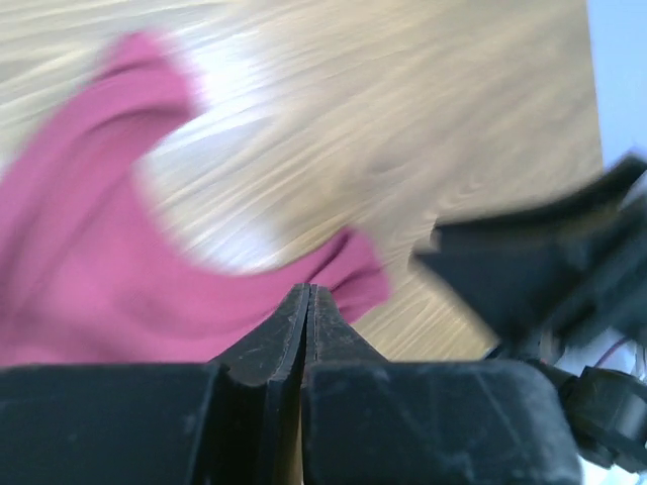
depth of the spot at pixel [449, 195] relative to the spot at pixel [510, 347], how much more
(Unit: centimeters) 16 centimetres
Guess how far the spot at pixel [165, 227] is from the lens. (Unit: centimeters) 24 centimetres
Camera-to-spot at pixel [621, 192] range? (Unit: centimeters) 21 centimetres
Guess how far the spot at pixel [91, 204] is from the lens. (Unit: centimeters) 22 centimetres
what is distance of the spot at pixel [481, 95] to the camera
(Unit: centimeters) 38 centimetres
